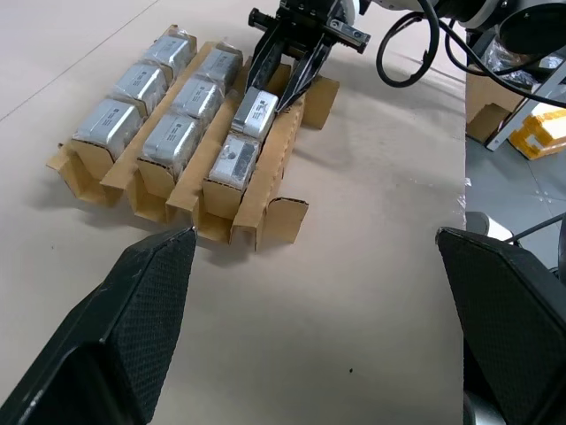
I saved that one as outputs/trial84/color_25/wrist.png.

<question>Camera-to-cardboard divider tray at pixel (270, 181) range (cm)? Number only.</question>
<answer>23.5</answer>
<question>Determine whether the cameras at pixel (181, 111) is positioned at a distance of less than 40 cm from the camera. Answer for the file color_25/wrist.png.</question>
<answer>yes</answer>
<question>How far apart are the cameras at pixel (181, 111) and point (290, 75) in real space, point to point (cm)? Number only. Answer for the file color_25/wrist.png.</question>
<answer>10.3</answer>
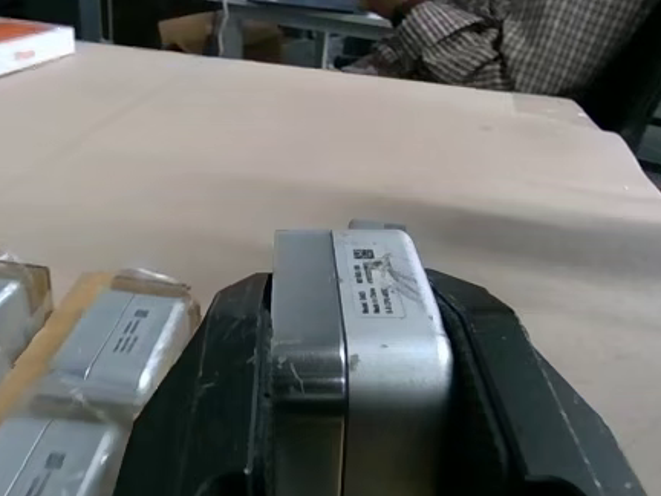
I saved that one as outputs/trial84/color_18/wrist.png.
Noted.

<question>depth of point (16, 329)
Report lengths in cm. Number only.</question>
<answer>15.3</answer>
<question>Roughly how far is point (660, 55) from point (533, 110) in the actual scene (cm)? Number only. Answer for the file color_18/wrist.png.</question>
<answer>35.3</answer>
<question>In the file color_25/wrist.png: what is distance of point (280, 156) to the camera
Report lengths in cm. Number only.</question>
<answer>24.9</answer>
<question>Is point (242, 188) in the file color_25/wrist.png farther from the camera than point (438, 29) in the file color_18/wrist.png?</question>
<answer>no</answer>
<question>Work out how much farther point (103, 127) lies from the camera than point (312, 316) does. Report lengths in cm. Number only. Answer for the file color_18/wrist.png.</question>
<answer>34.1</answer>
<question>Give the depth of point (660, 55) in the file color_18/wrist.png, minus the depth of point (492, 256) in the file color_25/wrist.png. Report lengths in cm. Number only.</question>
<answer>75.1</answer>
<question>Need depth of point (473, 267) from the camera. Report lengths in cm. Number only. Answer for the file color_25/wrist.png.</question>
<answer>8.4</answer>
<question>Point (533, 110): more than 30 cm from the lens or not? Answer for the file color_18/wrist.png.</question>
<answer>yes</answer>
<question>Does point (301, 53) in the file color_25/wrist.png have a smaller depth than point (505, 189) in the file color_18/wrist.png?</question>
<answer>yes</answer>
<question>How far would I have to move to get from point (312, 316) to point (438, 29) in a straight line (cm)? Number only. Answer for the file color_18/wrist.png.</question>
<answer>87.6</answer>
